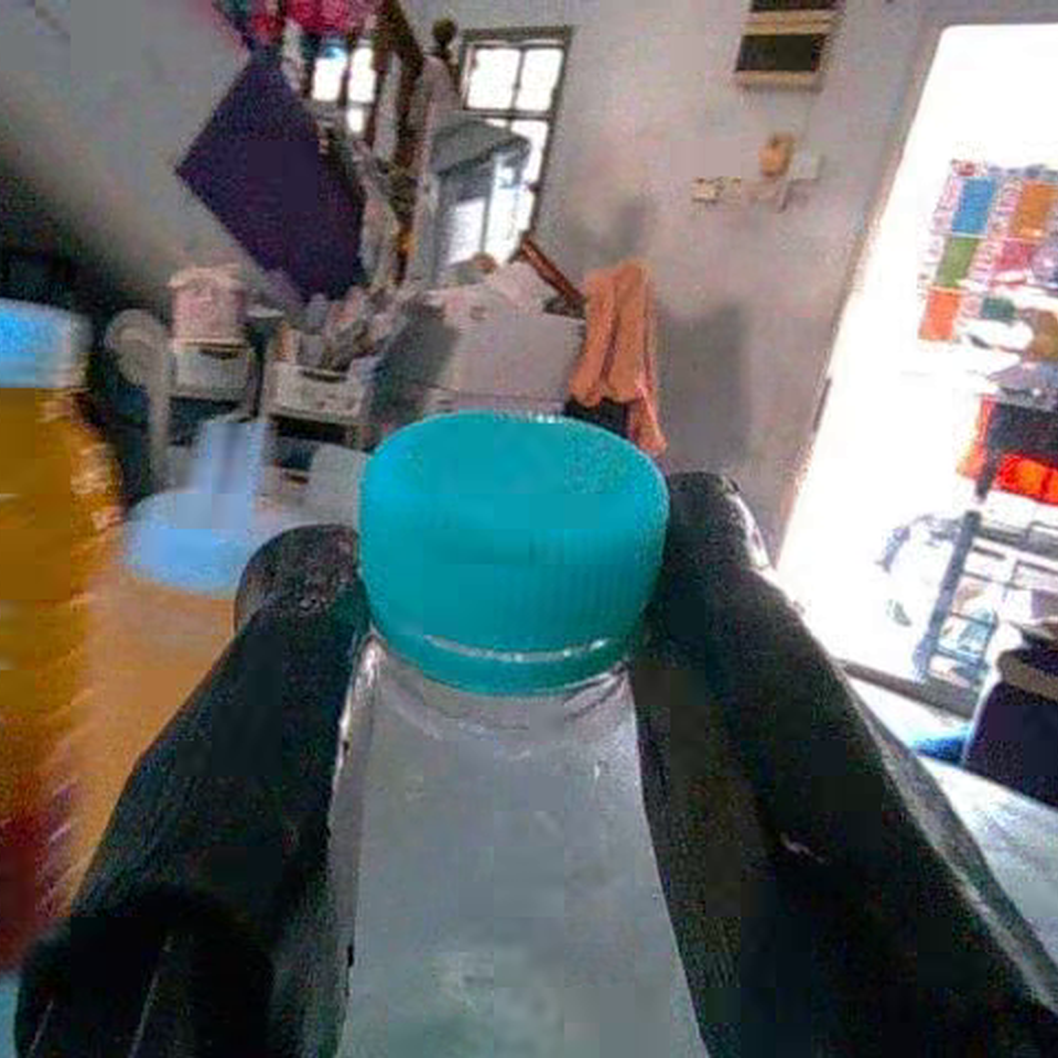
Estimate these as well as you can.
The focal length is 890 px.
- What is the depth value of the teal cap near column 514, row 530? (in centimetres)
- approx. 7.7 centimetres
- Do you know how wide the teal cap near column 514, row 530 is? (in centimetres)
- approx. 2.8 centimetres
